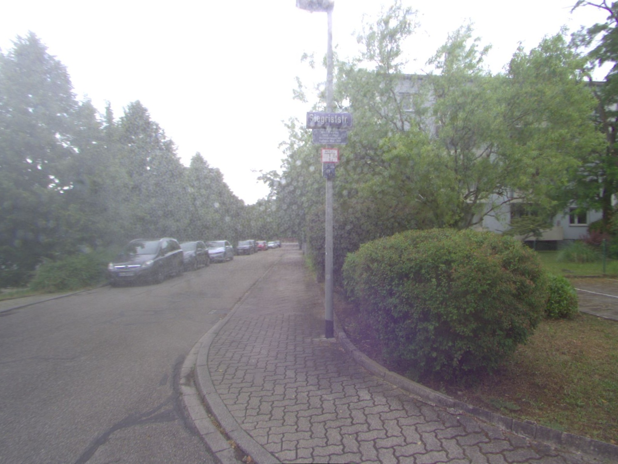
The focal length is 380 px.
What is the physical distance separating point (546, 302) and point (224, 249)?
2332cm

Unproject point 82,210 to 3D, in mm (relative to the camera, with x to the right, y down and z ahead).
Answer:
(-9739, -880, 16439)

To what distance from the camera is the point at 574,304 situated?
20.6ft

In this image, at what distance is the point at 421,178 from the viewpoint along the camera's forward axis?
7.52 meters

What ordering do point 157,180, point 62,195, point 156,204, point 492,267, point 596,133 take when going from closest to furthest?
1. point 492,267
2. point 596,133
3. point 62,195
4. point 156,204
5. point 157,180

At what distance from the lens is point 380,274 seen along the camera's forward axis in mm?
3766

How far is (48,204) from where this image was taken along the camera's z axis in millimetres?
14816

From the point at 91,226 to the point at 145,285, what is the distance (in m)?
5.22

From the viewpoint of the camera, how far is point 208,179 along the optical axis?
40908mm

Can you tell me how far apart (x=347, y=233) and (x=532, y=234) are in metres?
27.7

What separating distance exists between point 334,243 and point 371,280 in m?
1.66

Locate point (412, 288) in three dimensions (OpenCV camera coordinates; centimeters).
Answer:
(94, 49, 342)

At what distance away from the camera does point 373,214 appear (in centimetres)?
631

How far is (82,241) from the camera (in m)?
16.3

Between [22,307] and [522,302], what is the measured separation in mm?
10683

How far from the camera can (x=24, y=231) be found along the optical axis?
1508 cm

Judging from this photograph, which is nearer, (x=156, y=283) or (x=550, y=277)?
(x=550, y=277)

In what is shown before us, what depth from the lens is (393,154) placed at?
25.6 feet

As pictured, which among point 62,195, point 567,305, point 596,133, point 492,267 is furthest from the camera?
point 62,195

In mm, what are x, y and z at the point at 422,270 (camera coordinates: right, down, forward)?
(1029, 339, 3406)

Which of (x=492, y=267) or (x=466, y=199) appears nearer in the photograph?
(x=492, y=267)

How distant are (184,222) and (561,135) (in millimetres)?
23297

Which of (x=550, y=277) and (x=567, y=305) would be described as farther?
(x=567, y=305)
